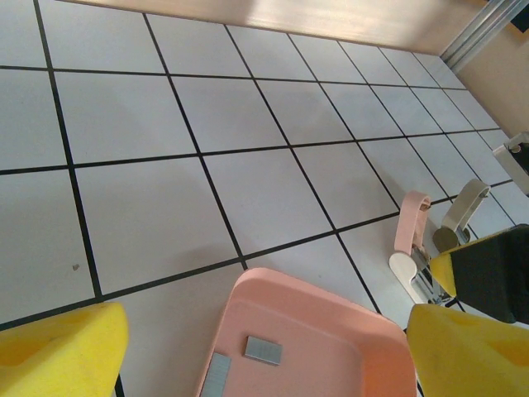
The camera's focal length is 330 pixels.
Still short of the open stapler @ (411, 227) after the jaws advance 30 cm straight ahead?
A: Yes B: No
B
how far left or right do the fingers have to go to be in line with the open stapler @ (411, 227)
A: right: 12.6 cm B: left: 12.6 cm
A
